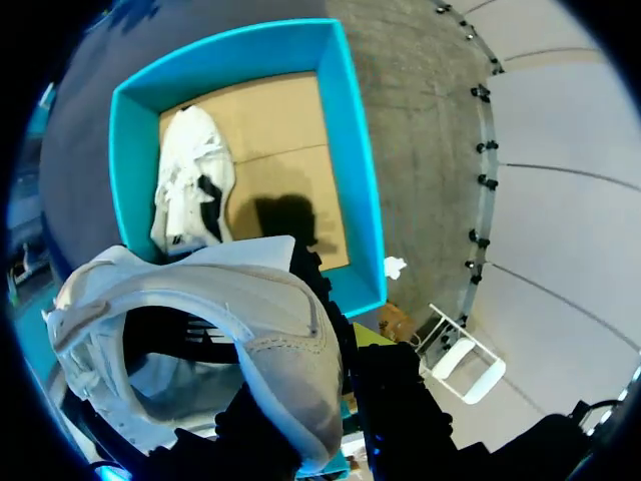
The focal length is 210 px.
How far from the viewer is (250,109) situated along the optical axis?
265 millimetres

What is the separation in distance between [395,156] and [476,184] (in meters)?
0.803

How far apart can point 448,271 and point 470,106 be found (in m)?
1.380

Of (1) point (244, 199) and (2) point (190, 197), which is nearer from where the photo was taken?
(2) point (190, 197)

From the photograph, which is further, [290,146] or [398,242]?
[398,242]

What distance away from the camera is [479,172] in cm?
133.7

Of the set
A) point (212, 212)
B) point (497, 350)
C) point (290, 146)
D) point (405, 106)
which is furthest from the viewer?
point (497, 350)

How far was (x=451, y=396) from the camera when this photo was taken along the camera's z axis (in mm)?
1379

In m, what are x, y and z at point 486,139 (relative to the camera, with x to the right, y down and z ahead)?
(1.277, -0.900, 1.274)

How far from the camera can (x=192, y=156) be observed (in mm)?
194

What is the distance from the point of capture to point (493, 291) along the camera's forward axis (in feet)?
4.509

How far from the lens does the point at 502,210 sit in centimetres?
128.6

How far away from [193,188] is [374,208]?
0.705 ft

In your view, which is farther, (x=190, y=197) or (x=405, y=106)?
(x=405, y=106)

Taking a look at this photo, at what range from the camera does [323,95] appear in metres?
0.270

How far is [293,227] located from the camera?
339mm

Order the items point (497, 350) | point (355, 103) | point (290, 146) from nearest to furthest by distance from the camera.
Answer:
point (355, 103), point (290, 146), point (497, 350)

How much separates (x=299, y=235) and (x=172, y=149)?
24.2 centimetres

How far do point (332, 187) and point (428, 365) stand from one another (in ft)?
7.406

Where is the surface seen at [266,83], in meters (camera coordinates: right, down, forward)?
(-0.111, -0.265, 0.256)

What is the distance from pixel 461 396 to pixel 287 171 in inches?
72.60

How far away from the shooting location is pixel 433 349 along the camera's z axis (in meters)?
1.776

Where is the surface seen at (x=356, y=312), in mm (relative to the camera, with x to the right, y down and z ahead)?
(26, 81, 250)
